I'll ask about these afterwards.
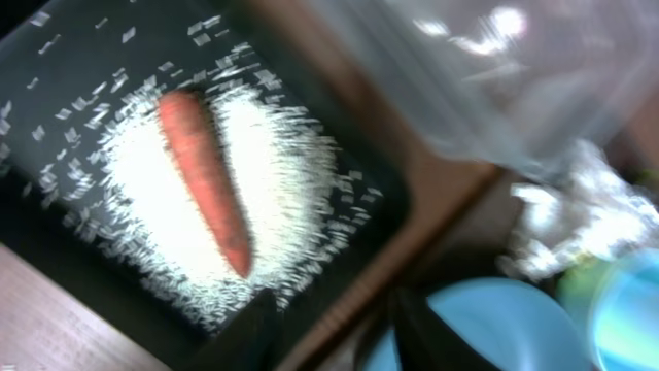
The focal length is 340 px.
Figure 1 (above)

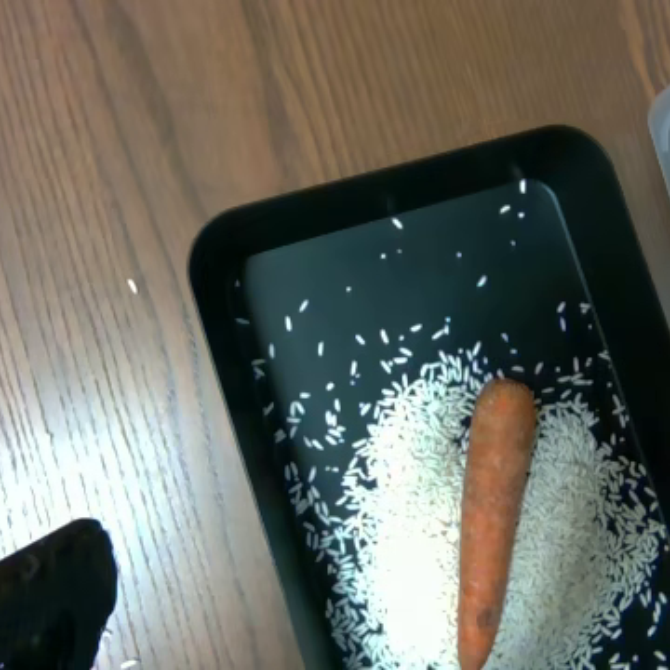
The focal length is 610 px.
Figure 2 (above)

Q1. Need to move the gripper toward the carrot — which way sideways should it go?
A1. right

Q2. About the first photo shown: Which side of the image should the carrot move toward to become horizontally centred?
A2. right

